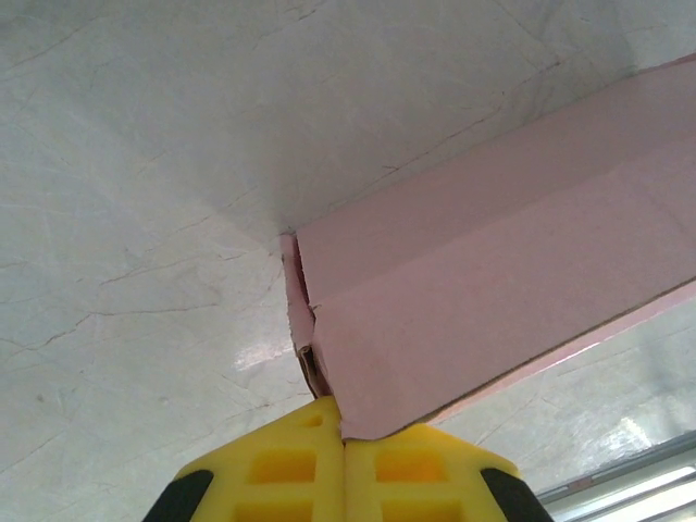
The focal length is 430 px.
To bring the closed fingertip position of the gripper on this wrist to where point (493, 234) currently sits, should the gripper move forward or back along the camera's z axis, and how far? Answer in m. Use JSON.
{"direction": "forward", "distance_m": 0.033}

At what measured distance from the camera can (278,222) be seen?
21.1 centimetres

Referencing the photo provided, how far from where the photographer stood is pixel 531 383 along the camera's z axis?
0.891 feet

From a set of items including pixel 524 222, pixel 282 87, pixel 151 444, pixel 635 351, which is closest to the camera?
pixel 524 222

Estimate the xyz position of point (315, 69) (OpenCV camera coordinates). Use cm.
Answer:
(-1.2, -8.8, 19.3)

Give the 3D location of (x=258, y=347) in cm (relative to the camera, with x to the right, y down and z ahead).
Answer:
(-4.5, 4.6, 23.0)

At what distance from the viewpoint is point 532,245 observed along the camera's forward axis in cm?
11.6

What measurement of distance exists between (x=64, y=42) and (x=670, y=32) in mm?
287

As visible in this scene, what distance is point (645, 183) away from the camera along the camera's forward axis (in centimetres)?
12.3

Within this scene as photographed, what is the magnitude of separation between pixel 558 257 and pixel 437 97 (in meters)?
0.125

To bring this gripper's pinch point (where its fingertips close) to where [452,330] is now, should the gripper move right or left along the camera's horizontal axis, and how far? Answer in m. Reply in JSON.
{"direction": "right", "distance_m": 0.025}

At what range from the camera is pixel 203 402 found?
0.768ft

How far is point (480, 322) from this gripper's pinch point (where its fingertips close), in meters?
0.038

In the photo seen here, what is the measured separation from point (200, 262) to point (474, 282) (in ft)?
0.472

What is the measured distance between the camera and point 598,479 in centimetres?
31.1

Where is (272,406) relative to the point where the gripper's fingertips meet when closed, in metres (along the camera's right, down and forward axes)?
(-0.040, 0.047, 0.149)

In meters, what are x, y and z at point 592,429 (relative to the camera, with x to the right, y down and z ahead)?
(0.174, 0.116, 0.294)

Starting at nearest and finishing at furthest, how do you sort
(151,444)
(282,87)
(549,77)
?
1. (282,87)
2. (549,77)
3. (151,444)

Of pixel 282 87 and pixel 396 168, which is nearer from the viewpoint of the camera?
pixel 282 87

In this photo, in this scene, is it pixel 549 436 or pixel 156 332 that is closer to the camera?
pixel 156 332

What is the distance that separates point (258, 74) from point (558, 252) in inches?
5.77

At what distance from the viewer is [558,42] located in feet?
0.684

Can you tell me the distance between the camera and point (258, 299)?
8.72 inches

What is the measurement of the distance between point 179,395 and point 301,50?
18.5 cm

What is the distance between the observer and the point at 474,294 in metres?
0.108

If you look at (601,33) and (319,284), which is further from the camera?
(601,33)

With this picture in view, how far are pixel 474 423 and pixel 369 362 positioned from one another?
21.0 cm
